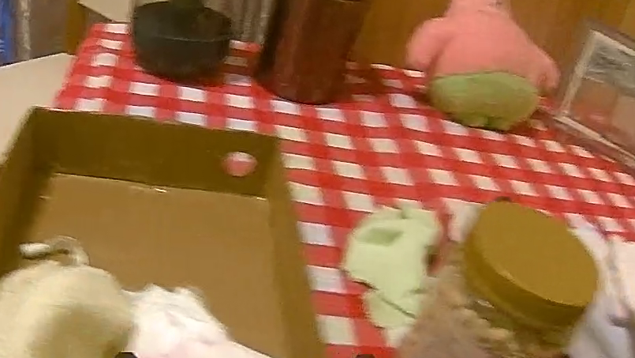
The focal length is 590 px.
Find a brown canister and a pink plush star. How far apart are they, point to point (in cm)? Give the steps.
Brown canister: at (322, 13), depth ≈ 64.5 cm
Pink plush star: at (483, 44), depth ≈ 67.6 cm
Gap in the image plane ≈ 21.2 cm
Depth gap = 67.6 - 64.5 = 3.1 cm
Straight-line distance = √(gap in the image plane² + depth gap²) = √(21.2² + 3.1²) = 21.4 cm
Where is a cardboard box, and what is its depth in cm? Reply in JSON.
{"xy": [287, 231], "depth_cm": 43.8}
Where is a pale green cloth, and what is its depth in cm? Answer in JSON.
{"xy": [390, 253], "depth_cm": 49.8}
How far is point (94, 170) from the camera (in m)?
0.508
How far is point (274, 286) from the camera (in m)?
0.449
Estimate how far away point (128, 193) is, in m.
0.507
